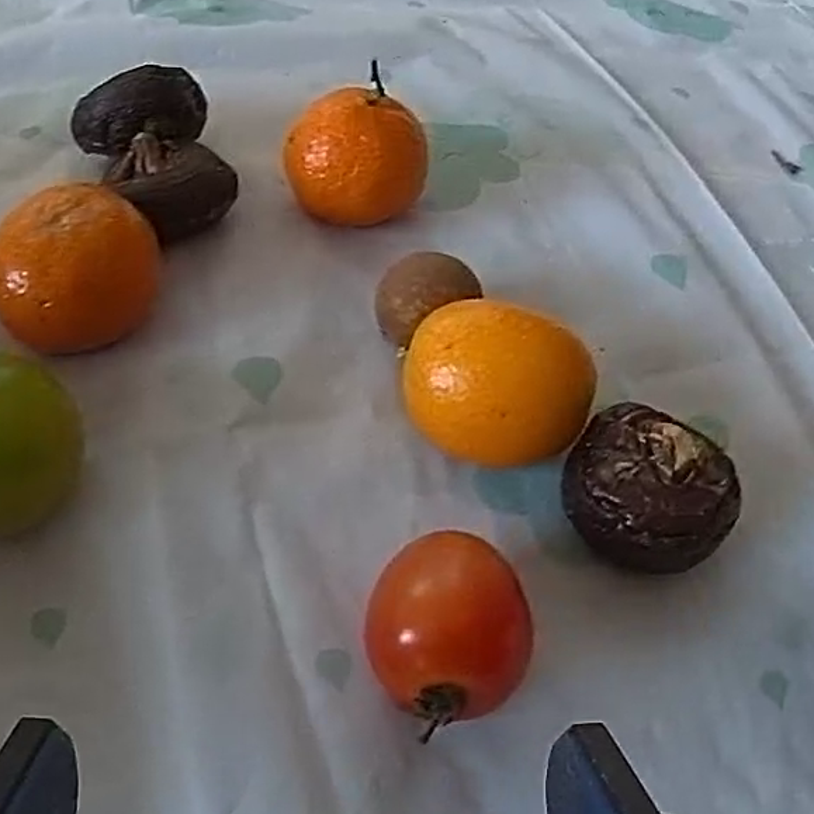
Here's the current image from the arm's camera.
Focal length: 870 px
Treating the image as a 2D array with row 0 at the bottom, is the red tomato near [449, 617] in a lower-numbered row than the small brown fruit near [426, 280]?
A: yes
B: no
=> A: yes
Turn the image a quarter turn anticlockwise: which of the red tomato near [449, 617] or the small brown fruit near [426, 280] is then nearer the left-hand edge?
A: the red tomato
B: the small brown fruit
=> B: the small brown fruit
